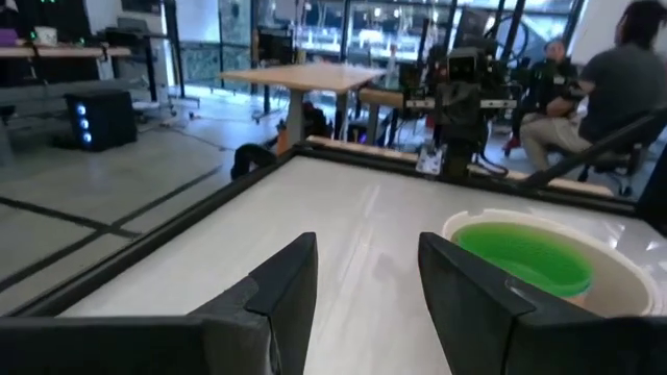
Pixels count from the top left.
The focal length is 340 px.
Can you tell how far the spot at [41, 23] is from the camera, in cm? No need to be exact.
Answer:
242 cm
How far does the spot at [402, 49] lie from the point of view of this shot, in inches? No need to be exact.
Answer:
127 in
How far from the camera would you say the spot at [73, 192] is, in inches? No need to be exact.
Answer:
81 in
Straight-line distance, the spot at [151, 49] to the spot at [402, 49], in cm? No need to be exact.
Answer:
247 cm
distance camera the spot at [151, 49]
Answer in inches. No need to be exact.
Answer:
131 in
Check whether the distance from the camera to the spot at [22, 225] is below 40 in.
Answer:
nope
